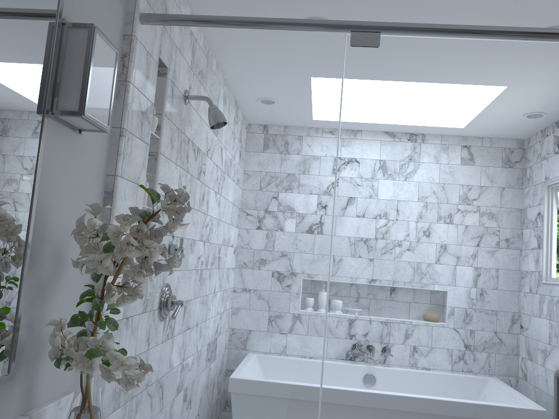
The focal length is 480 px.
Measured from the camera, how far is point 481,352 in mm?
5130

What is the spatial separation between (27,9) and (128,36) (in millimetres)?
577

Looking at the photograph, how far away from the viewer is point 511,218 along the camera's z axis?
587cm

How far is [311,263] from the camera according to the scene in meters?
5.93

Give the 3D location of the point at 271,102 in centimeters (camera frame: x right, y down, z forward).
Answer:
(-11, -146, 659)

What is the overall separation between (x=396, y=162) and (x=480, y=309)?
215 centimetres

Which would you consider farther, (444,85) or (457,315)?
(444,85)

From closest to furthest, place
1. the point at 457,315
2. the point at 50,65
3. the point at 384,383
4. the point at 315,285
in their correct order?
1. the point at 50,65
2. the point at 384,383
3. the point at 457,315
4. the point at 315,285

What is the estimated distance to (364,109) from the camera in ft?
21.8

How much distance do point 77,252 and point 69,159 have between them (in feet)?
0.93

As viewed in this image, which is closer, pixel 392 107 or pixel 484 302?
pixel 484 302

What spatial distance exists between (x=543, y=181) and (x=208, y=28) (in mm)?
4515

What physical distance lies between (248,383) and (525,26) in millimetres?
3801

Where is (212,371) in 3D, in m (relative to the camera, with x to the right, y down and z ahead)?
(-0.70, 1.71, 5.09)

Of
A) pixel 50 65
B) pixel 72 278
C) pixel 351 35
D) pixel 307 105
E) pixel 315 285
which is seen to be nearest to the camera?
pixel 50 65

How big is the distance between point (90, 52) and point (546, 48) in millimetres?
5546

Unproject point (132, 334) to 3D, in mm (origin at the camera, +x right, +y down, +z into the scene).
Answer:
(-1279, 1089, 4225)

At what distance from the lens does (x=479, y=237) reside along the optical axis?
579 centimetres

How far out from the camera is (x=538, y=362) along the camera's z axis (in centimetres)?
480

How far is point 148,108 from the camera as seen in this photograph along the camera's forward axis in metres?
5.38

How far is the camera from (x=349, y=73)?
607 centimetres

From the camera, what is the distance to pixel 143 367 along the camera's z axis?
1.16 m

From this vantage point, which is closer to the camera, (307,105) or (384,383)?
(384,383)
